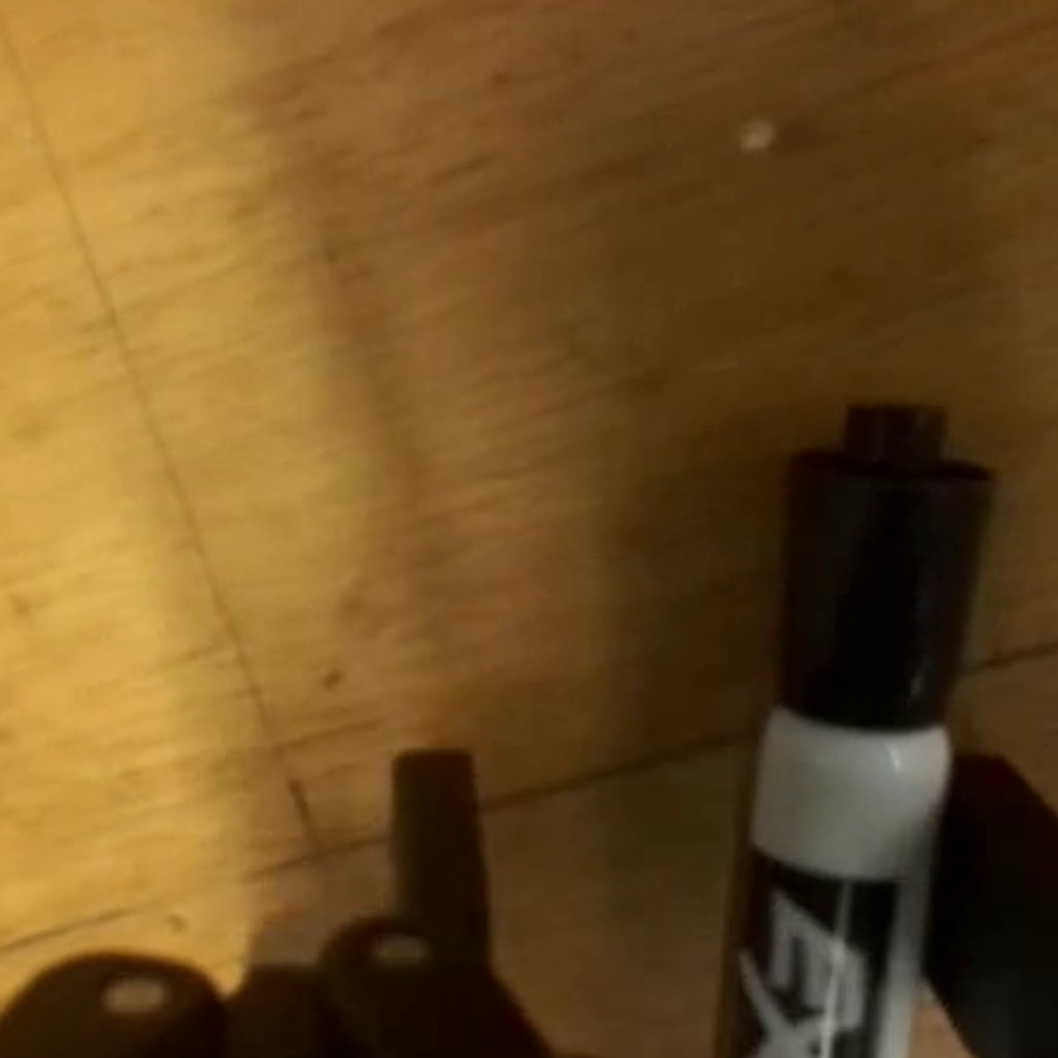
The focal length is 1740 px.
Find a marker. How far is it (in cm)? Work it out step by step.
Pixel: (890, 502)
Edges: (746, 812), (932, 838)
Size in pixels = sqrt((932 - 746)**2 + (838 - 812)**2) = 188 px
Actual size ~ 1.6 cm
Distance from the camera = focal length * actual size / size in pixels = 1740 * 1.6 / 188 = 14.8 cm
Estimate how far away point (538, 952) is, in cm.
18.3
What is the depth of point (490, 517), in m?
0.173
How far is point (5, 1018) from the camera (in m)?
0.116
